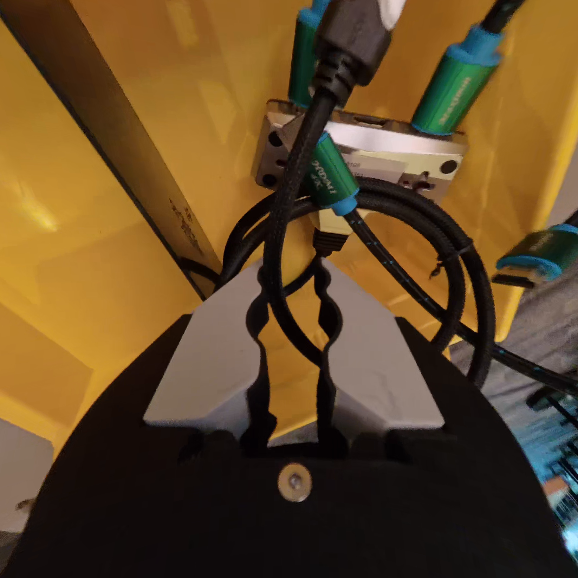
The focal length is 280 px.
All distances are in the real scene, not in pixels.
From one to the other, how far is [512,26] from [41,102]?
19.0 centimetres

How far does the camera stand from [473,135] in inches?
4.73

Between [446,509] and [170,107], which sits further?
[170,107]

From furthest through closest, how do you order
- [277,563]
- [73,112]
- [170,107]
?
[170,107], [73,112], [277,563]

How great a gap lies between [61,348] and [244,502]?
224 millimetres

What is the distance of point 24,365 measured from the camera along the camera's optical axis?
180 mm

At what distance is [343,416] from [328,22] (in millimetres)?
100

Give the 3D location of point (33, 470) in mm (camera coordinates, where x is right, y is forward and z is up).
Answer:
(-255, 290, -182)

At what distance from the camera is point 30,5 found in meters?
0.080

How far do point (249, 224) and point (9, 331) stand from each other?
6.60 inches

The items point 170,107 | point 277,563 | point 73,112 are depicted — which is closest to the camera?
point 277,563

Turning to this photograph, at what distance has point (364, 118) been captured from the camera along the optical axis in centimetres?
12.1

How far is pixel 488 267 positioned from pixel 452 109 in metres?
0.079

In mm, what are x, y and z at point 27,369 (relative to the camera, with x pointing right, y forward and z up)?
(-163, 181, -50)

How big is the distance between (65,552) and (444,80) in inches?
6.15

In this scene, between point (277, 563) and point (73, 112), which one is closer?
point (277, 563)

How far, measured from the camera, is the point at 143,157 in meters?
0.121

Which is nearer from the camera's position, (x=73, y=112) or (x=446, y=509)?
(x=446, y=509)

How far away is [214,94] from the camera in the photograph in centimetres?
14.2

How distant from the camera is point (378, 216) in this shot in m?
0.198

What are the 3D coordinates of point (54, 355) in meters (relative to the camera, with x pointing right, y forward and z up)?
(-0.163, 0.201, -0.046)

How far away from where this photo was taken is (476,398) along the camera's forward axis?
0.067 metres

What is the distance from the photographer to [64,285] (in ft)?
0.602
